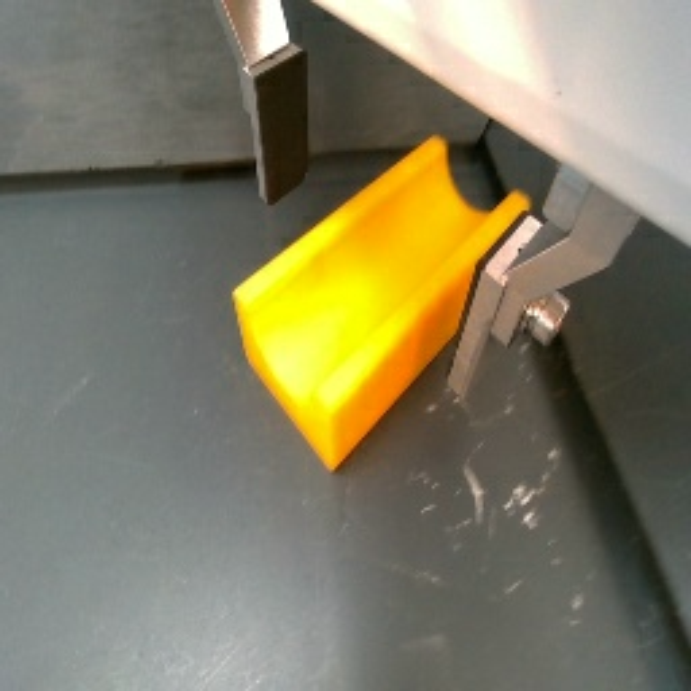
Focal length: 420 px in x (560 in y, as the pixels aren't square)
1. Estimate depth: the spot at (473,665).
10.9 cm
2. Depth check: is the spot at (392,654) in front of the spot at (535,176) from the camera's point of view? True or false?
True
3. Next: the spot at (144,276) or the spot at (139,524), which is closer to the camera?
The spot at (139,524)
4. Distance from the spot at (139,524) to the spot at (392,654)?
8.0 cm
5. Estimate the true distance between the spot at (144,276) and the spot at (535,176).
16.9 cm
